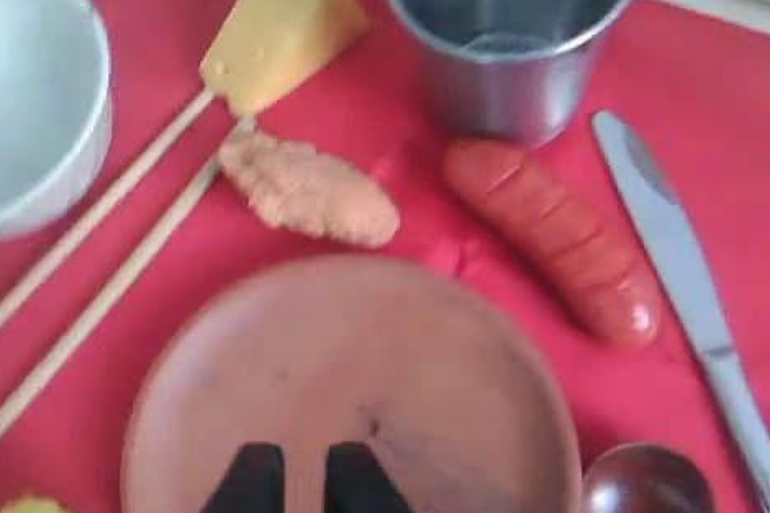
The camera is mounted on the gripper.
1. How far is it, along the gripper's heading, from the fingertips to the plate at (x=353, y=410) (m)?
approx. 0.146 metres
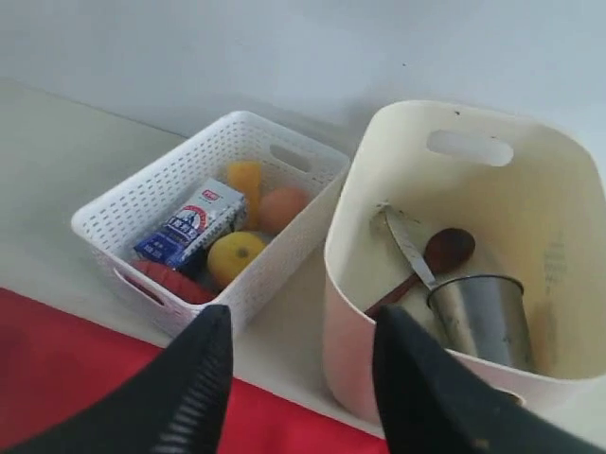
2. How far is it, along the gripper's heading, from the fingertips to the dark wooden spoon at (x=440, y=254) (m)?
approx. 0.305 metres
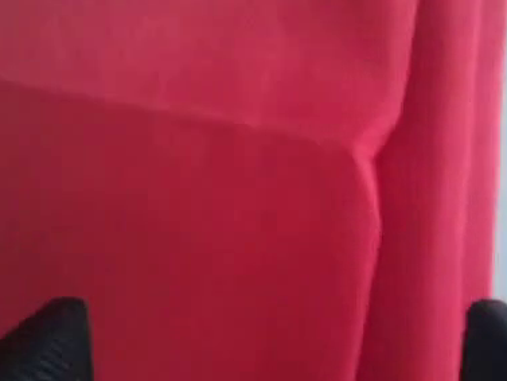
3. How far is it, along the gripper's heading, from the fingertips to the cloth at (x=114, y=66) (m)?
approx. 0.079 metres
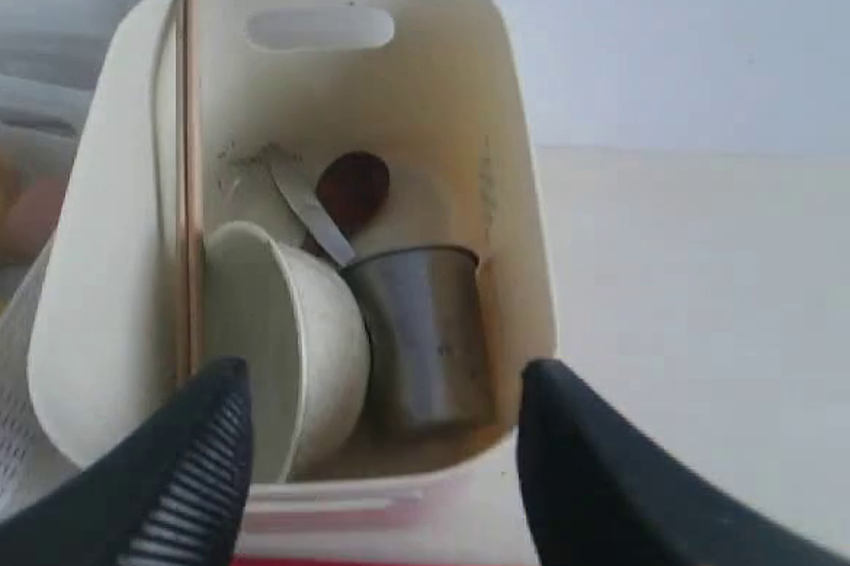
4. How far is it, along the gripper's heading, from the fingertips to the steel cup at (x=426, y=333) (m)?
approx. 0.179 metres
